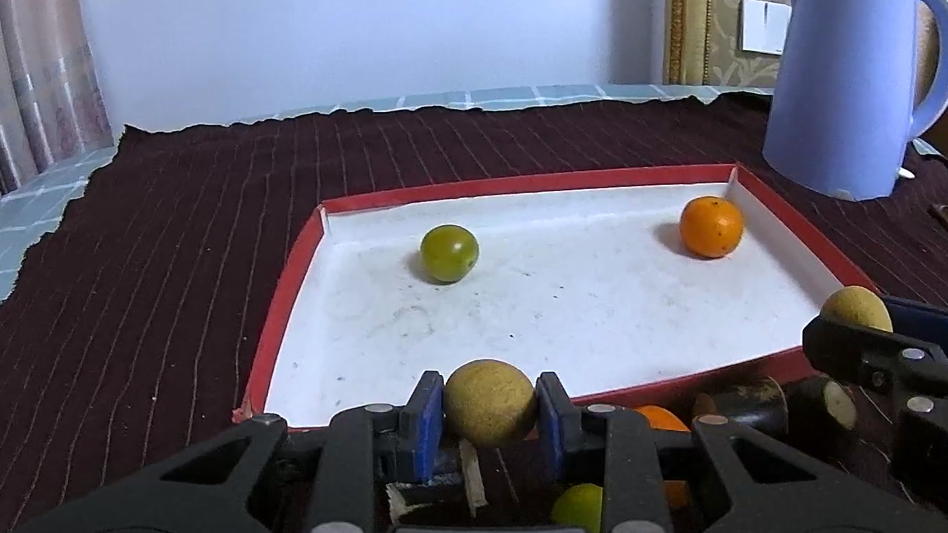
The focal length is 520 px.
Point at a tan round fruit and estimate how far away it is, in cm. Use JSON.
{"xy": [490, 403], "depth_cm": 13.3}
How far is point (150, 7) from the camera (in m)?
0.804
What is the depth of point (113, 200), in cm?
45.7
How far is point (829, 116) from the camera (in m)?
0.372
